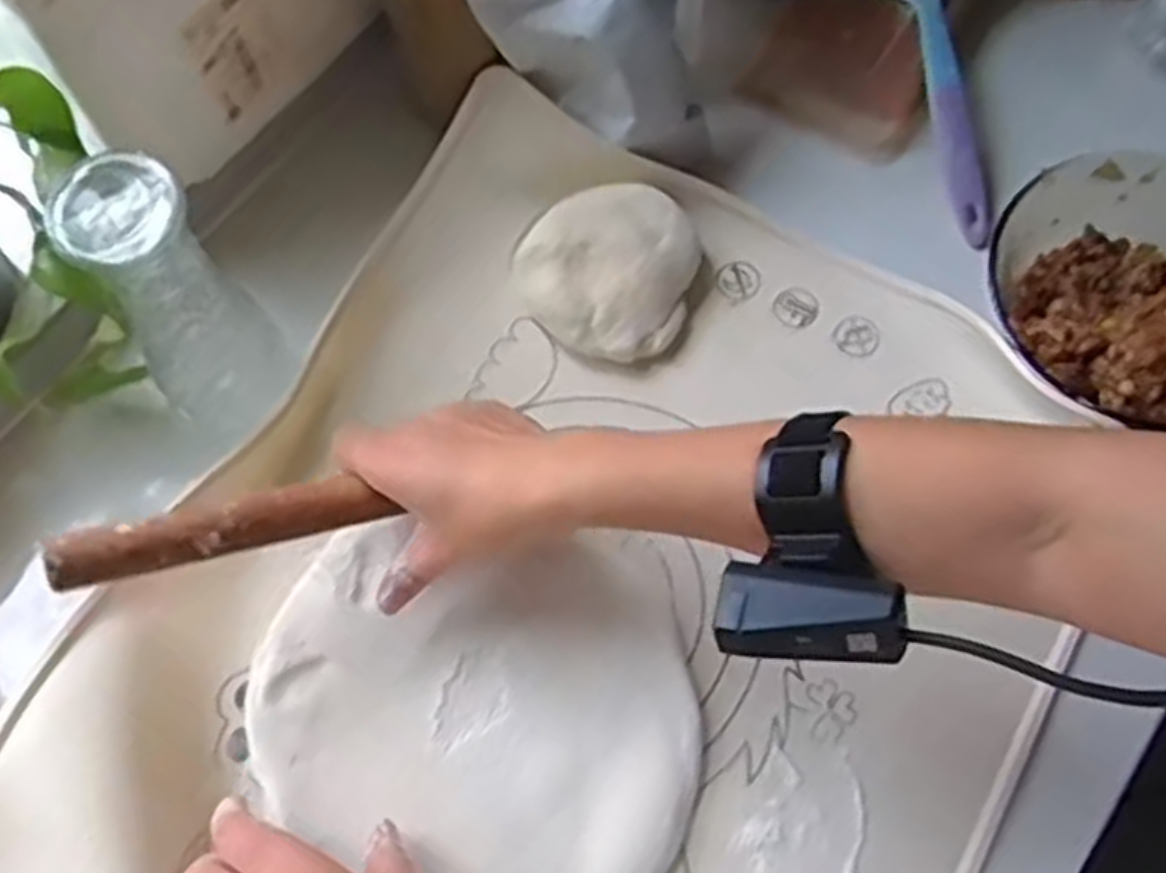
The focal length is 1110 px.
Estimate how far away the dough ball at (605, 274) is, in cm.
63.8
